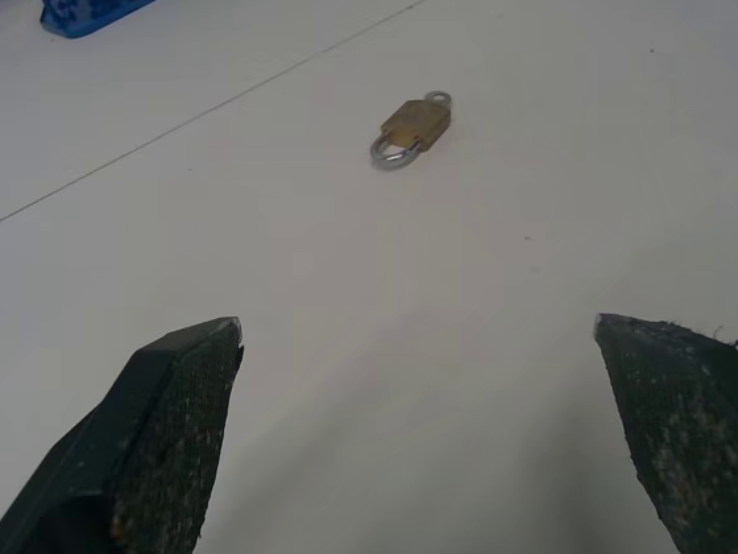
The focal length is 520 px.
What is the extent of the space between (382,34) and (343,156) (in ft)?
0.363

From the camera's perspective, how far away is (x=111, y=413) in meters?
0.064

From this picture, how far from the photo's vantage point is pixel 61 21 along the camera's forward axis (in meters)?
0.412

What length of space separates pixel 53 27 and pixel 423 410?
44.7 cm

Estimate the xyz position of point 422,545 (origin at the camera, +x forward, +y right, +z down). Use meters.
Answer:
(0.109, 0.011, 0.057)

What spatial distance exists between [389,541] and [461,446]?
0.028 metres

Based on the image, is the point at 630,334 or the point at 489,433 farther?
the point at 489,433

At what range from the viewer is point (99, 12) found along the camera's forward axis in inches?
16.33

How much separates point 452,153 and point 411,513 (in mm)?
138

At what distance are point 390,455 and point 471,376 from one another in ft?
0.099

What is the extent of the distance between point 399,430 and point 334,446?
17 millimetres

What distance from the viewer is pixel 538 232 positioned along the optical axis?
167mm

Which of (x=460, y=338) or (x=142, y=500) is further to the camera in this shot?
(x=460, y=338)

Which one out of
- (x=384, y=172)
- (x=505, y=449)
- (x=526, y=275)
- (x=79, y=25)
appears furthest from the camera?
(x=79, y=25)

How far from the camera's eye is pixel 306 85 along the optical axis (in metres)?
0.264

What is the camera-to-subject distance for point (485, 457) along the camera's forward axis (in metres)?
0.121

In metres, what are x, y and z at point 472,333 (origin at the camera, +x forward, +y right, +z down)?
(0.146, 0.029, 0.016)

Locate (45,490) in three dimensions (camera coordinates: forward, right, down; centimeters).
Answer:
(5.7, -3.6, 2.4)

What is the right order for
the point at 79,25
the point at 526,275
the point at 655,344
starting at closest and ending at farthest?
the point at 655,344, the point at 526,275, the point at 79,25

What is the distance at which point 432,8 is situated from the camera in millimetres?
298

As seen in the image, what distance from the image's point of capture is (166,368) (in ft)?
0.232

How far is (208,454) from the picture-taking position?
8.4 centimetres

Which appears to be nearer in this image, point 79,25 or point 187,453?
point 187,453
